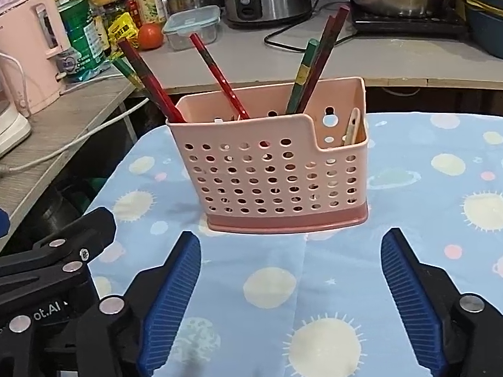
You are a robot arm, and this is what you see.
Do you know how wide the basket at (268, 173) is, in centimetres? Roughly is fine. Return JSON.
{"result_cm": 18}
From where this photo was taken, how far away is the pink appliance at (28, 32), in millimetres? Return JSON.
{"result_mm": 520}
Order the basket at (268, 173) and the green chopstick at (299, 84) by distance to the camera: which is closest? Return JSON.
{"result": "green chopstick"}
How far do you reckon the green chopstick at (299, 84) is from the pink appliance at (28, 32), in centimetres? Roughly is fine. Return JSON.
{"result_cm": 65}
